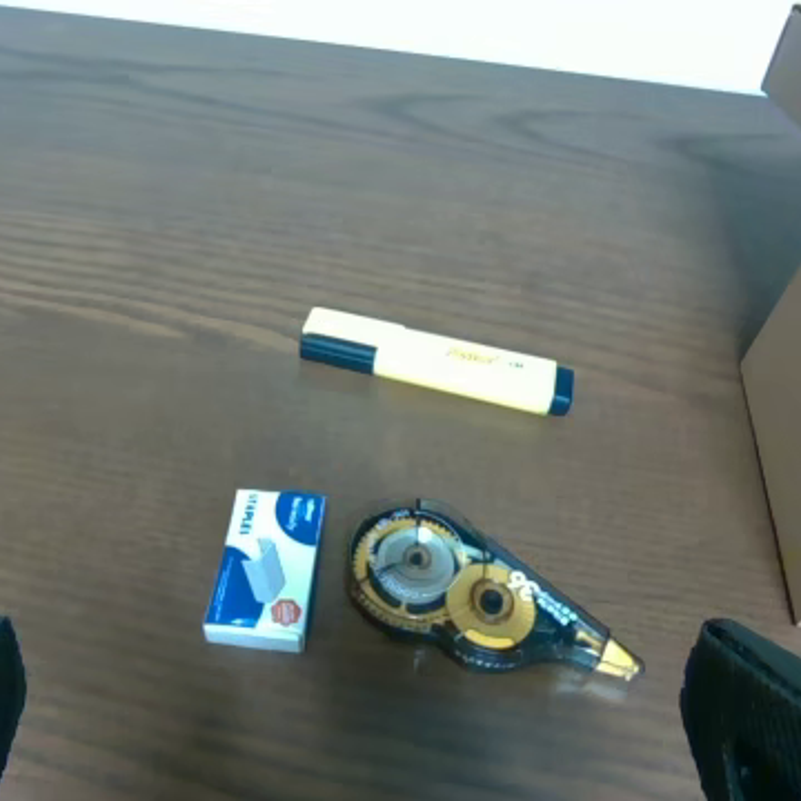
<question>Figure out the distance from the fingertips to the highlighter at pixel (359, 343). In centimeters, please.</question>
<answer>22.1</answer>
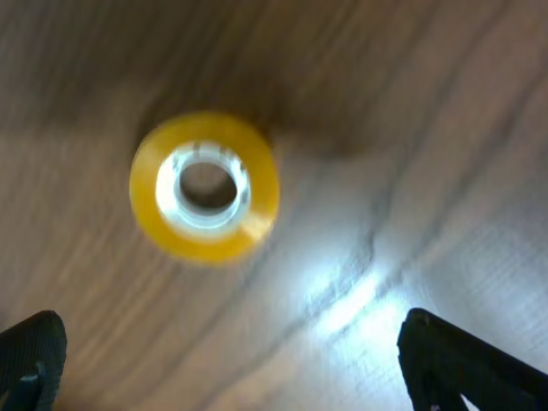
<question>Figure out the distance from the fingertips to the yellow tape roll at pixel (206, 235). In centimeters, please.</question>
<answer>5.2</answer>
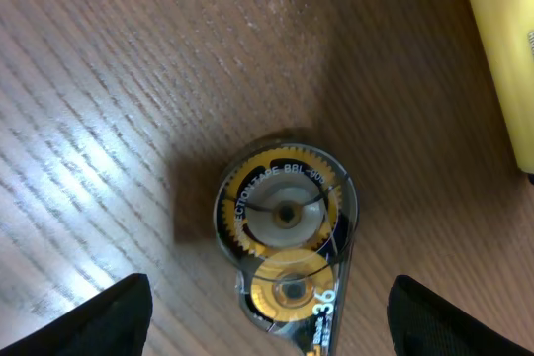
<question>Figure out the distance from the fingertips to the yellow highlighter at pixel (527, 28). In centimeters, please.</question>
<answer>11.3</answer>
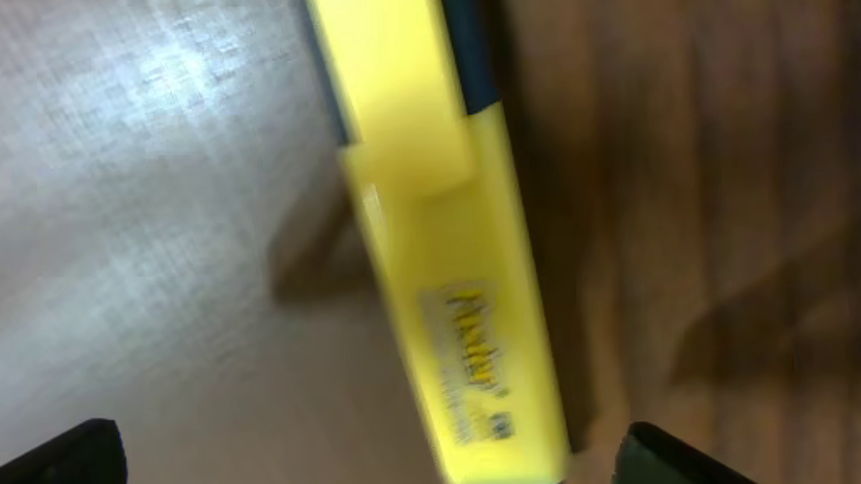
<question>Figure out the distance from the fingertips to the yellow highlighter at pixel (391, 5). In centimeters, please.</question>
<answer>7.1</answer>
